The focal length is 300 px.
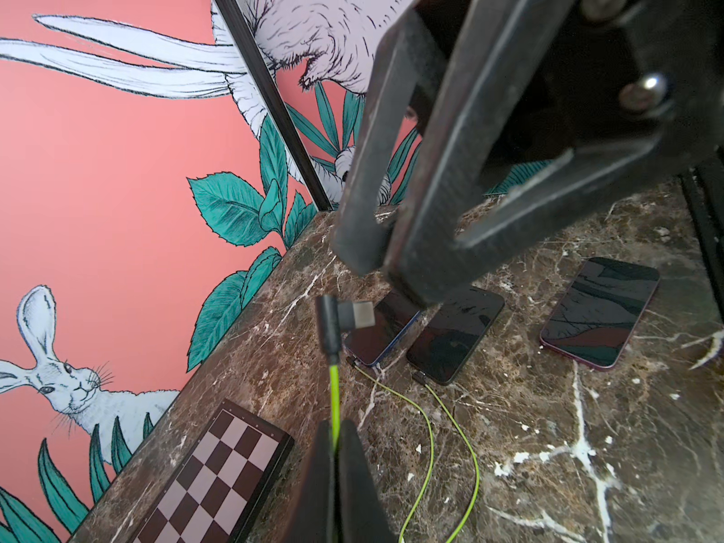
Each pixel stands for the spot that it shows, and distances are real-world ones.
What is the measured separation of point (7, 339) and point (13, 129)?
0.922ft

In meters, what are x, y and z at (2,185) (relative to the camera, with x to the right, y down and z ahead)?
(-0.503, -0.112, 0.380)

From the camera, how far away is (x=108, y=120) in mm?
483

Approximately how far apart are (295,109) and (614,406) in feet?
2.612

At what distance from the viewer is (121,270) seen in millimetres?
506

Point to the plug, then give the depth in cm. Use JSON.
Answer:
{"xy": [344, 320], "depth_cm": 9.8}

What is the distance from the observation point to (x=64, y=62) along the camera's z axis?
430 millimetres

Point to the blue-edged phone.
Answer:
(379, 334)

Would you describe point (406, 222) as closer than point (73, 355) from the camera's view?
Yes

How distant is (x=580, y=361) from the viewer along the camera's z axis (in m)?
0.358

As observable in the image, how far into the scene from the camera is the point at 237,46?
0.681 metres

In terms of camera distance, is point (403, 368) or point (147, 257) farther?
point (147, 257)

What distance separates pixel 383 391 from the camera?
41.7 cm

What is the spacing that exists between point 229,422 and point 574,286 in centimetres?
50.1

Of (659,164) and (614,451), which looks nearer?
(659,164)

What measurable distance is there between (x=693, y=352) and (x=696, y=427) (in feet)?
0.243

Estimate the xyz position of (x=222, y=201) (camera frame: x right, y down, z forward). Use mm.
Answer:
(-319, -151, 666)

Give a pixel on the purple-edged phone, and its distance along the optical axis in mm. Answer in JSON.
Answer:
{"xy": [600, 317], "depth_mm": 376}

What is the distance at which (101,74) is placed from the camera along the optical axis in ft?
1.546

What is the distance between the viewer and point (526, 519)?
11.27 inches

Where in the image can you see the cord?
(335,399)
